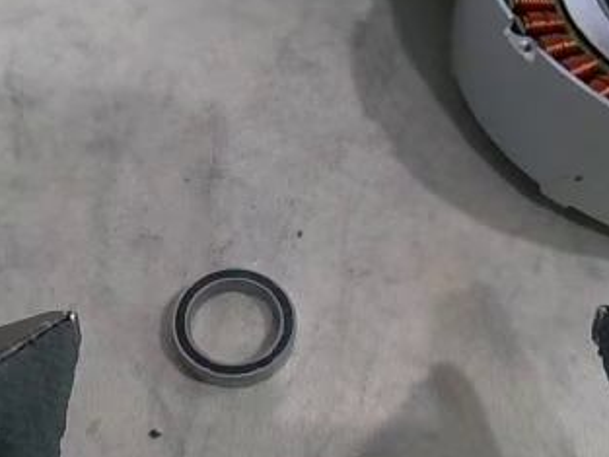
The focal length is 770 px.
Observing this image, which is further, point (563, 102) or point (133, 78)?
point (133, 78)

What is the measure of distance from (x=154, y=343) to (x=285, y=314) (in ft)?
0.073

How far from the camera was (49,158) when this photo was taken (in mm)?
146

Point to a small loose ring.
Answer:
(232, 325)

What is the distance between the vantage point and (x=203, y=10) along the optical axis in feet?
0.565

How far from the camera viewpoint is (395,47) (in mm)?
169

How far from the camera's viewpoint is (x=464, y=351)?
129mm

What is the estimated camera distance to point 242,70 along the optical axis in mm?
162

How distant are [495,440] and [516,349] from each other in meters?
0.017

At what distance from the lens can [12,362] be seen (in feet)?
0.269

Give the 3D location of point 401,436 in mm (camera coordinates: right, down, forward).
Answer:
(15, 33, 120)

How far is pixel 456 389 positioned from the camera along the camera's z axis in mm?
125

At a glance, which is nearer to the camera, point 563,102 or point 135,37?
point 563,102

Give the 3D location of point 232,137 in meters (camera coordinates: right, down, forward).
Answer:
(-0.014, -0.018, 0.152)

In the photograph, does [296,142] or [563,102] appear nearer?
[563,102]

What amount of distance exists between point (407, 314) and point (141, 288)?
46 mm

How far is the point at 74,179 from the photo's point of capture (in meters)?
0.144
